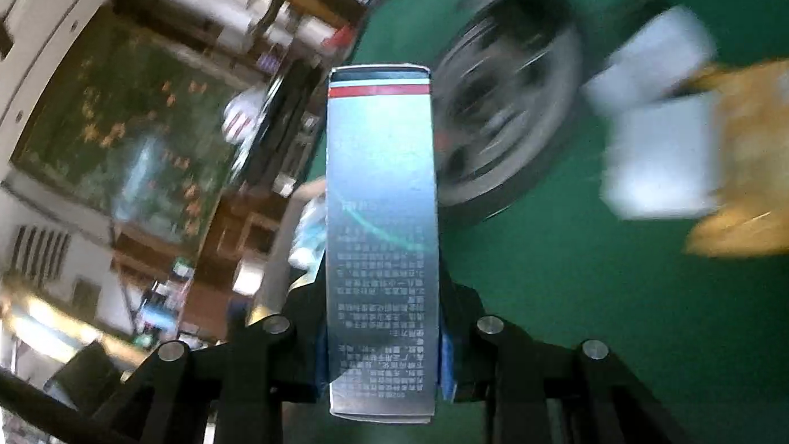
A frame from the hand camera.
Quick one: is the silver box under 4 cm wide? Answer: Yes
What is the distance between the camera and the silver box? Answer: 9 cm
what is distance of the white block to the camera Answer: 11 cm
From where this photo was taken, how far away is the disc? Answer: 23 cm
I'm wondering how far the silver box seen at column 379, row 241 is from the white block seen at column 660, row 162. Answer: 11 cm
